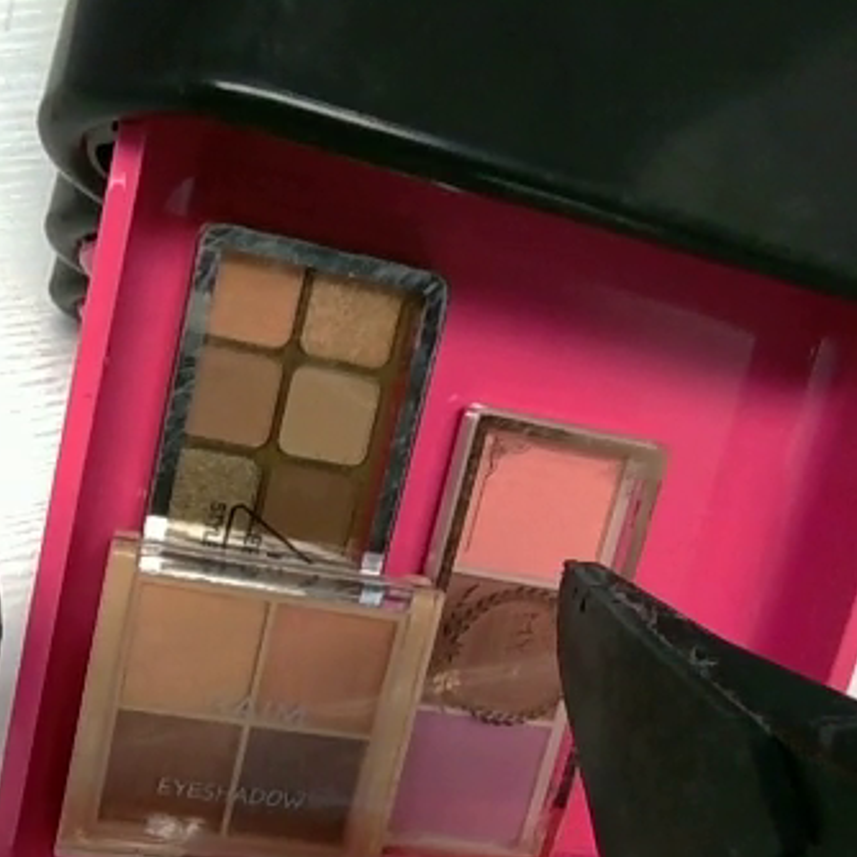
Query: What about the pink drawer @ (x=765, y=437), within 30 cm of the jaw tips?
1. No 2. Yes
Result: 2. Yes
